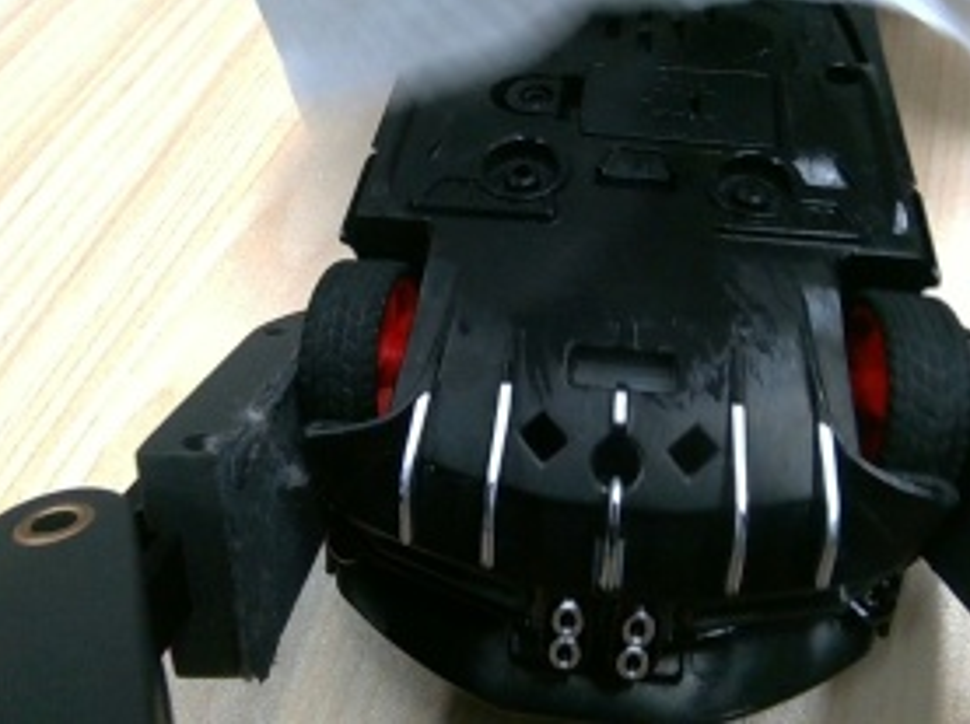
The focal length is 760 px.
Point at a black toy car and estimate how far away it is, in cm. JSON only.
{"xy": [635, 368], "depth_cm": 7.0}
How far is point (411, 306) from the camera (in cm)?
8.3
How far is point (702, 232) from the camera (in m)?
0.079
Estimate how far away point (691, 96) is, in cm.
9.0
